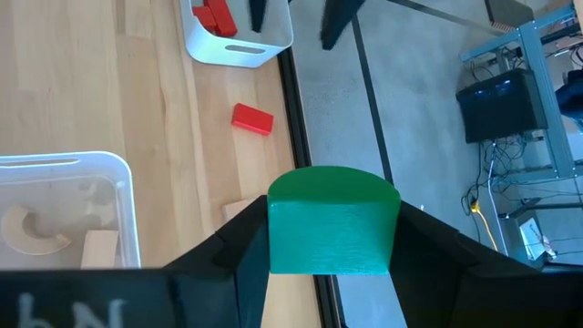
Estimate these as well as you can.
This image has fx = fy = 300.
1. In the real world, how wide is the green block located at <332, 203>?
3.8 centimeters
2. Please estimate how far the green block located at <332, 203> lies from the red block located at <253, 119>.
37.1 centimeters
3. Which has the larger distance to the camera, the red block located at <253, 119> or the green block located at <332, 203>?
the red block
